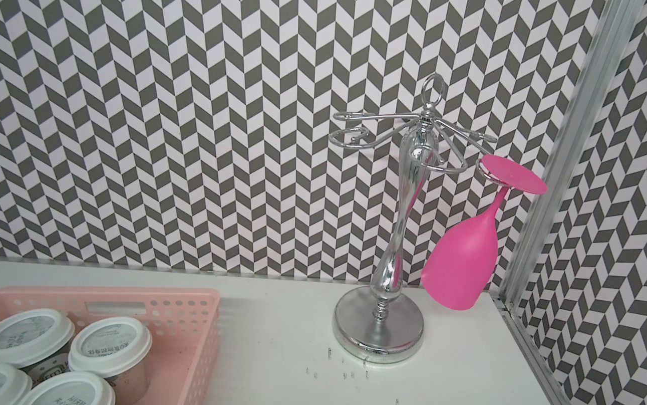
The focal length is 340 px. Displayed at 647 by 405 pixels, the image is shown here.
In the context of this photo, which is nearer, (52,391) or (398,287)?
(52,391)

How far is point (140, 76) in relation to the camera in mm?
510

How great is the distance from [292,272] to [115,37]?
1.337 feet

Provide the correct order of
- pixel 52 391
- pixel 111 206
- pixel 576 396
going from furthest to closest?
pixel 111 206
pixel 576 396
pixel 52 391

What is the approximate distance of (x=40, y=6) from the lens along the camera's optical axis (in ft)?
1.591

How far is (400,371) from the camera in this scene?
455mm

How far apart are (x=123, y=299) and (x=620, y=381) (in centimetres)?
65.1

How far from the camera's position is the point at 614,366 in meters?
0.407

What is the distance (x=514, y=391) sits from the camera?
43.4cm

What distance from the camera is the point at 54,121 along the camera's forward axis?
0.538 m

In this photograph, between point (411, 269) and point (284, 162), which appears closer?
point (284, 162)

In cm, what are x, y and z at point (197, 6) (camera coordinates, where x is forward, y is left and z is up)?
(47.6, 15.8, 22.9)

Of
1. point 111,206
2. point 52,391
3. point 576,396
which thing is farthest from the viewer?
point 111,206

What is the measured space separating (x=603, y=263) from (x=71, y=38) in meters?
0.786

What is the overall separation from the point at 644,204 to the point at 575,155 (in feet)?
0.479

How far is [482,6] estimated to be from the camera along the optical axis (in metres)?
0.462

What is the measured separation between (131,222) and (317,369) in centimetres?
39.0

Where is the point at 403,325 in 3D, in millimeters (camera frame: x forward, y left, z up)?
(509, -131, -184)

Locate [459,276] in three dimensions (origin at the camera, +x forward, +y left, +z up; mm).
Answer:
(392, -169, -86)

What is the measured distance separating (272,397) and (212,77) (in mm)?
411

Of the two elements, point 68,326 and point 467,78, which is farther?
point 467,78

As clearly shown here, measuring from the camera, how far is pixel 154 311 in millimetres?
433

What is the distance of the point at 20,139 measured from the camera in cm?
55.0
